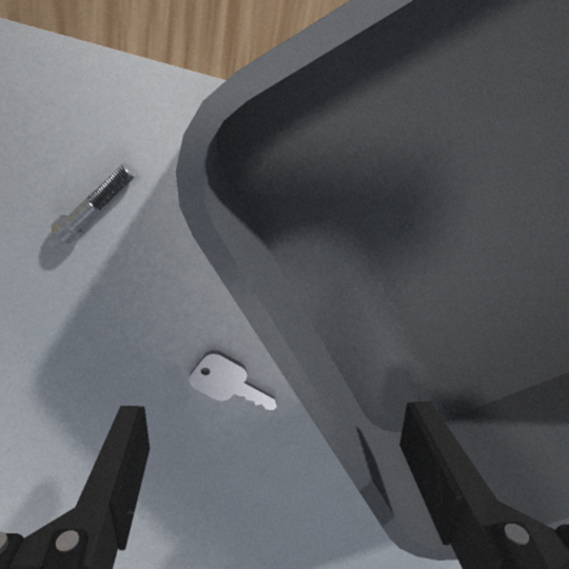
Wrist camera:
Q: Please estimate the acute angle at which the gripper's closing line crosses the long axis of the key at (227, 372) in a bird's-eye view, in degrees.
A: 35
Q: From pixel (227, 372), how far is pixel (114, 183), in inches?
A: 3
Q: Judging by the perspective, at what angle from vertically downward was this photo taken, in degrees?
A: 27
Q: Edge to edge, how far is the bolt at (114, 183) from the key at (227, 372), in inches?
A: 3
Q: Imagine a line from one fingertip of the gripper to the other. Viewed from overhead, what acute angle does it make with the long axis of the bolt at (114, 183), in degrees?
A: 40
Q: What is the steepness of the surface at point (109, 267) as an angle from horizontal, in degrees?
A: 0
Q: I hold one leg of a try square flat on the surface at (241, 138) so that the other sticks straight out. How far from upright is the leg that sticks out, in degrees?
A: 0
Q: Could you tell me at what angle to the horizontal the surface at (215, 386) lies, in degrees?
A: 0
